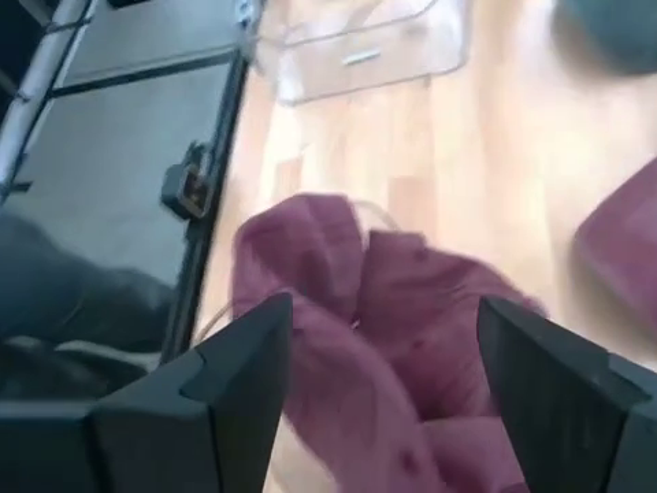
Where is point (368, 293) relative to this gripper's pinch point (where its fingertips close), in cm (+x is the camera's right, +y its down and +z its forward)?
(1.0, 1.1, 16.7)

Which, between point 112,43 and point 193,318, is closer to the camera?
point 193,318

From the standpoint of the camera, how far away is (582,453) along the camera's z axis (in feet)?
0.217

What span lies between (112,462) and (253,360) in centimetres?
3.5

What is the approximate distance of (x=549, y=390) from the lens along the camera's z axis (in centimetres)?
7.4

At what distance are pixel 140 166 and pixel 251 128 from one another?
1.728 meters

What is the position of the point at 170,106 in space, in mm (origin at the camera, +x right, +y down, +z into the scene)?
(-778, -693, 2223)

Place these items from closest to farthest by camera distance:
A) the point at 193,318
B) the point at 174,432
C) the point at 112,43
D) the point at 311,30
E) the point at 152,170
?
the point at 174,432 → the point at 193,318 → the point at 311,30 → the point at 152,170 → the point at 112,43

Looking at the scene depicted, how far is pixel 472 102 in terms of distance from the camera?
18.02 inches

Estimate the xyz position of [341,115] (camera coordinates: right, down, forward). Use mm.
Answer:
(15, -149, 506)

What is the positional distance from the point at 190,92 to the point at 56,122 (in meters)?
0.854

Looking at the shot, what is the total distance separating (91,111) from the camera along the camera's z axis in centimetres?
242.8

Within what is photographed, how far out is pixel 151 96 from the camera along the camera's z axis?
7.613 feet

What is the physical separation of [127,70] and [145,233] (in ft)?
3.997

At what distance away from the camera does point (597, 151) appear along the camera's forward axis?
390mm

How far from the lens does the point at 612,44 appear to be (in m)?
0.409

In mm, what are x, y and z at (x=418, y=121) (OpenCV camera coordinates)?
(96, -133, 469)

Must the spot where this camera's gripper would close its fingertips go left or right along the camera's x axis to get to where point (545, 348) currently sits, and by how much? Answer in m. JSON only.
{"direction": "right", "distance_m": 0.023}

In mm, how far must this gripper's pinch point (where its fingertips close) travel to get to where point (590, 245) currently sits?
284

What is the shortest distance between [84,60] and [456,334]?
315.2 cm

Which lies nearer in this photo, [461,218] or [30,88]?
[461,218]

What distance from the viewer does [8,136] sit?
8.329 ft

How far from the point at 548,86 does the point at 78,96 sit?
2746 millimetres

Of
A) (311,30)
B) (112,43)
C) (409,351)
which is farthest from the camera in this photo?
(112,43)

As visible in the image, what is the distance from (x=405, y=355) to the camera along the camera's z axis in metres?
0.254

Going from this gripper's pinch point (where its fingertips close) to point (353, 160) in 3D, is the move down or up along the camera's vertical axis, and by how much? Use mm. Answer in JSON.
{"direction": "up", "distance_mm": 109}

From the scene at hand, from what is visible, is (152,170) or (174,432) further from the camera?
(152,170)
